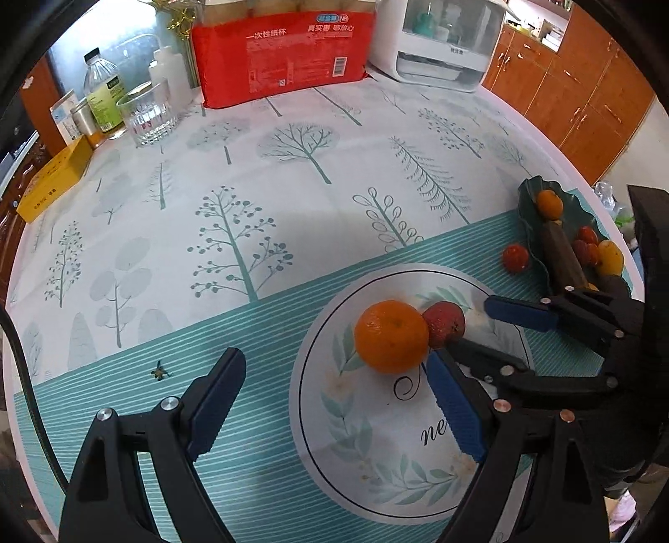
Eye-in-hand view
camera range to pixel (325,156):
9.8 in
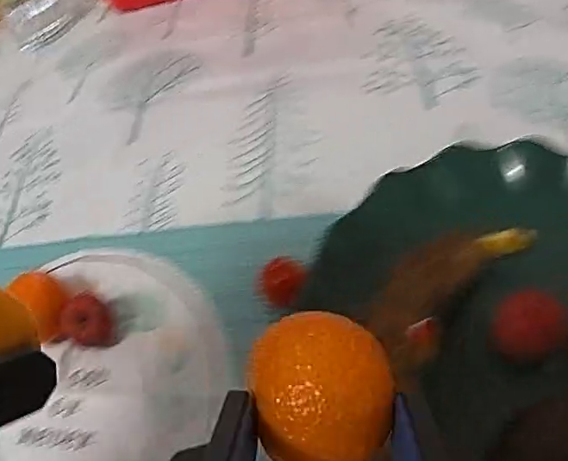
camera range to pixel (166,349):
11.0 in
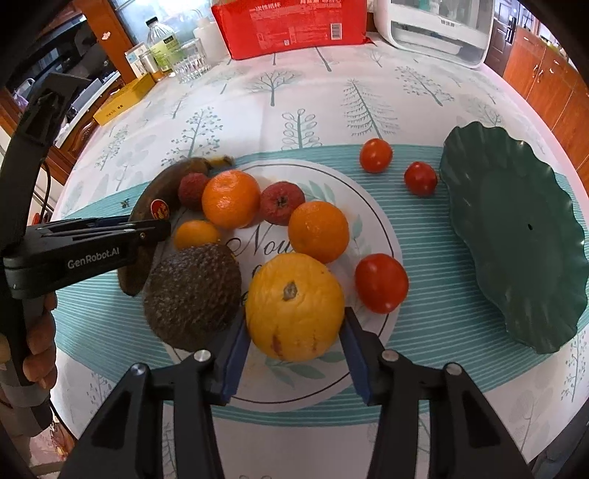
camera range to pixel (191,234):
5.9 in
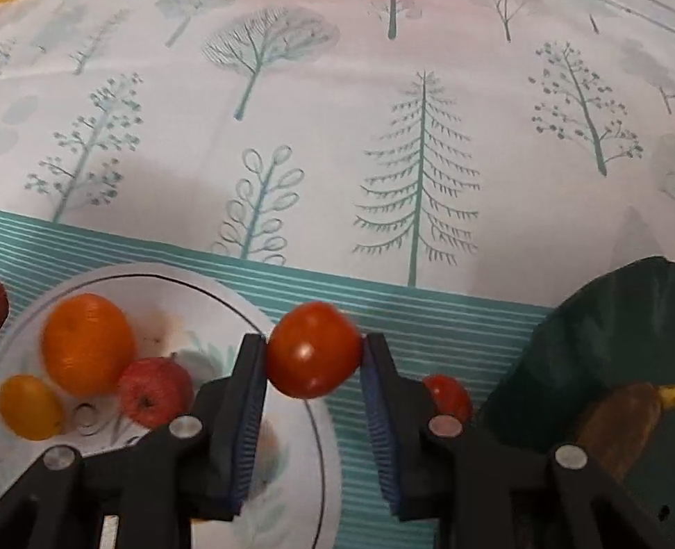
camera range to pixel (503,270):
7.6 in
